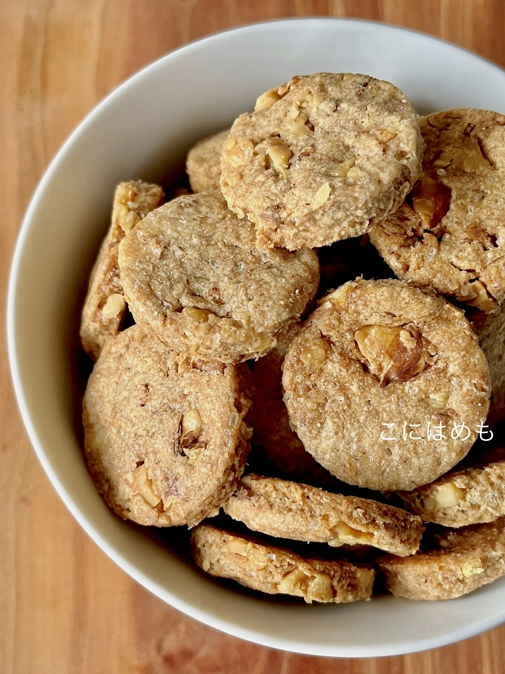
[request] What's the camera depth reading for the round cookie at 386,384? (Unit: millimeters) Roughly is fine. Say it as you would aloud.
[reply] One hundred ninety-six millimetres.
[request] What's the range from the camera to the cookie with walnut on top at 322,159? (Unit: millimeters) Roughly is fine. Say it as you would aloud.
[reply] One hundred eighty-six millimetres.
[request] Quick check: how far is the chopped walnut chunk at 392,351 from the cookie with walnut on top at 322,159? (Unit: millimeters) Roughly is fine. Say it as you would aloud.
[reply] Forty-four millimetres.
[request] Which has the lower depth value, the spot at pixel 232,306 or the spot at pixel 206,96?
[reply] The spot at pixel 232,306.
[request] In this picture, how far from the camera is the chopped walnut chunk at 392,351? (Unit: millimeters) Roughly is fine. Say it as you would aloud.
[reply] One hundred ninety-five millimetres.
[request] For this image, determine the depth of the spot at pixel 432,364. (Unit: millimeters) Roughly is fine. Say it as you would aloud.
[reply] One hundred ninety-five millimetres.
